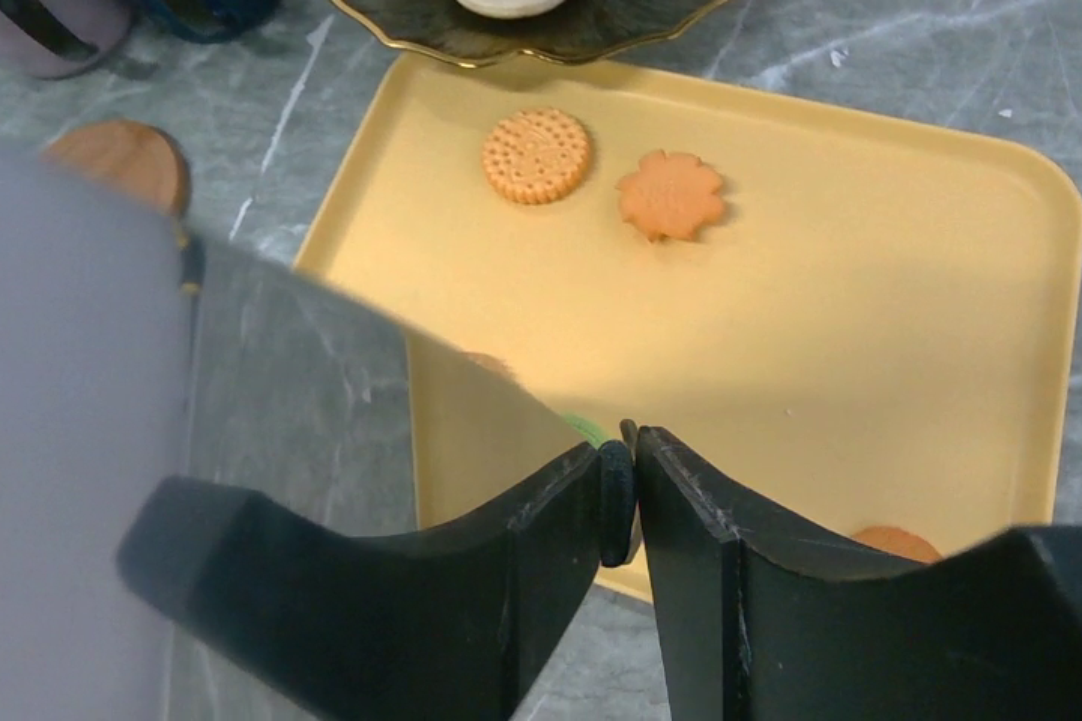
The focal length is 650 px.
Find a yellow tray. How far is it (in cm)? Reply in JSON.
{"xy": [839, 341], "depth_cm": 26.1}
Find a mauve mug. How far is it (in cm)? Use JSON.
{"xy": [47, 36], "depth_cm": 29.7}
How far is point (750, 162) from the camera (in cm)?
29.0
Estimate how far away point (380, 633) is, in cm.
5.4
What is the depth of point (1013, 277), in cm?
26.2
